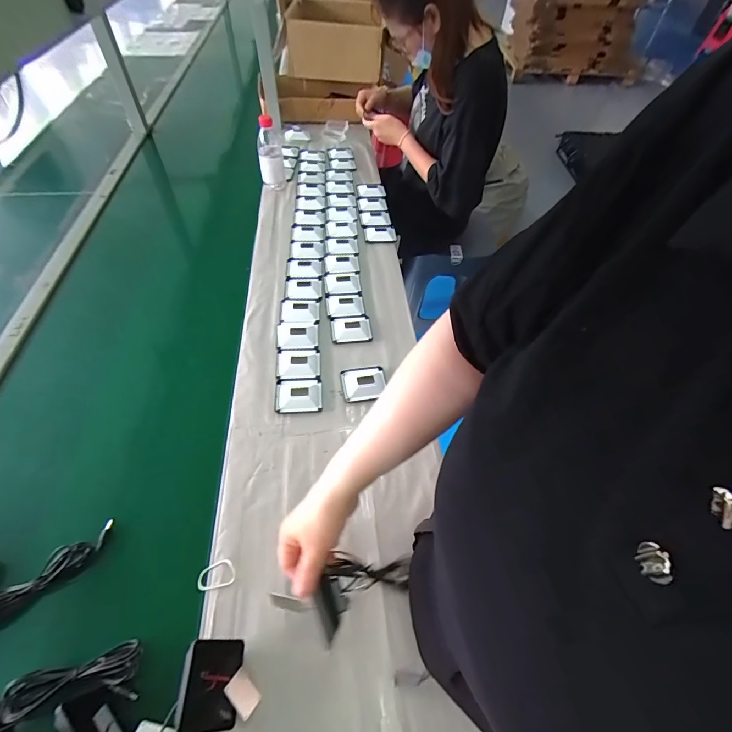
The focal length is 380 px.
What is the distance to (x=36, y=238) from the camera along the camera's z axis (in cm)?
117.5

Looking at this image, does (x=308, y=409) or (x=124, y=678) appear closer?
(x=124, y=678)

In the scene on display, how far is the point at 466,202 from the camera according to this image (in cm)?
132.4

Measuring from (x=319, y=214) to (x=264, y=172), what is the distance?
21.2cm

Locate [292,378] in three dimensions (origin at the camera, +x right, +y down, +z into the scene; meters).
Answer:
(-0.132, 0.022, 0.691)

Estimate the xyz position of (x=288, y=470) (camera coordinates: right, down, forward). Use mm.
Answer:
(-119, 160, 588)

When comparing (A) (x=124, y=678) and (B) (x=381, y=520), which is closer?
(A) (x=124, y=678)

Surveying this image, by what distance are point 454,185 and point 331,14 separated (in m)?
0.971

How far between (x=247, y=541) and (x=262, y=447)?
0.461 feet

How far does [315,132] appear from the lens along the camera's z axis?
1346 mm

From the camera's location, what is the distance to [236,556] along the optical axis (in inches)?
20.07

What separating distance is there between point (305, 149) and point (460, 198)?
0.540 m

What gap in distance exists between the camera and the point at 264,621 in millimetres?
466

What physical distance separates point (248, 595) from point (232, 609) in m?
0.023

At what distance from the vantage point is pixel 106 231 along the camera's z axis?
1.266m

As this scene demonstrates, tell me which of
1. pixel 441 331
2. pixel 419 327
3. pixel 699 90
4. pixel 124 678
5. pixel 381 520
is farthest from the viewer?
pixel 419 327

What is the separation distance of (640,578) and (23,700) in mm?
608

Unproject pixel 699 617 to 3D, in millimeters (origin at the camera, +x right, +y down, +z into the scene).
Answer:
(117, 88, 134)

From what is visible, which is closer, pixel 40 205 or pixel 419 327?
pixel 40 205

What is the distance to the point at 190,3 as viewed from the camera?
1895mm

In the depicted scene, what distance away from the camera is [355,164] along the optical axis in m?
1.226

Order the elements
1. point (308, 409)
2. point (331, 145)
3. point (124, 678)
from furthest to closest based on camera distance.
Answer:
point (331, 145) > point (308, 409) > point (124, 678)

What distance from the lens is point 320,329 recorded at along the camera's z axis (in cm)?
76.8
